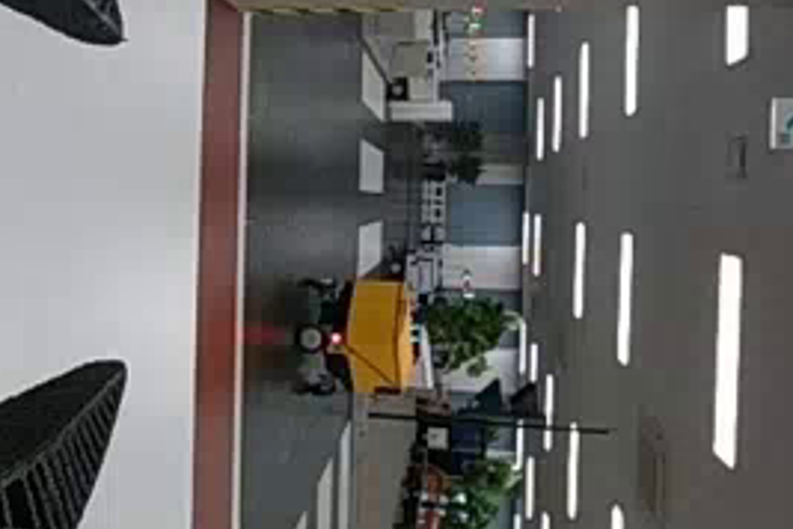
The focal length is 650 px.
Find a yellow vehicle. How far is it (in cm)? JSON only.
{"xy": [360, 343], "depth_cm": 428.1}
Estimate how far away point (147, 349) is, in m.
0.508
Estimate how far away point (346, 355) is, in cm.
434.0
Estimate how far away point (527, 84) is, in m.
11.463
